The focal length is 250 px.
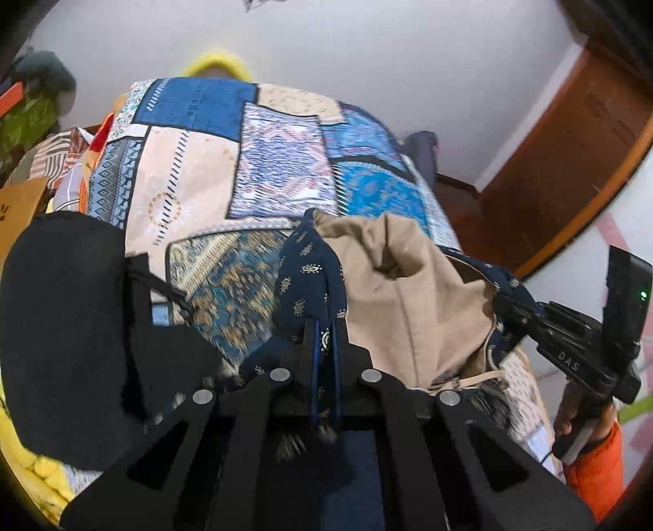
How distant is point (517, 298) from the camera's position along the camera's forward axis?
185 millimetres

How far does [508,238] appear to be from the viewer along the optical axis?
1.569 m

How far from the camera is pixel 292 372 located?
0.078 metres

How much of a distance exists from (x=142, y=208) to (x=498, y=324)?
451 millimetres

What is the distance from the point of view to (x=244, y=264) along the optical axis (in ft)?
0.894

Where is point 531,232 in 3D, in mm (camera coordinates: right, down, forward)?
(1482, -220, 1354)

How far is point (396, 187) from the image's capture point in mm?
470

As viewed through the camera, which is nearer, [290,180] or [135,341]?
[135,341]

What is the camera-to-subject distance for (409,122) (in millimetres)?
1299

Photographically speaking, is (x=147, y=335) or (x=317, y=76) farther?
(x=317, y=76)

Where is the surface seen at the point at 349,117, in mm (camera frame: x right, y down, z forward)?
(53, -345, 523)

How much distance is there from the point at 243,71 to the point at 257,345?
1.208 metres

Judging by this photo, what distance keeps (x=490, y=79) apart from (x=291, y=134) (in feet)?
4.979

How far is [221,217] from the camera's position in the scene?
324 millimetres

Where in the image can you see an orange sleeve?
(598, 470)

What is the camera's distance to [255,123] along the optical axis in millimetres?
432

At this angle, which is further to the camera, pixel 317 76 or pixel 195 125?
pixel 317 76

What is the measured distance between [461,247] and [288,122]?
1.343 meters
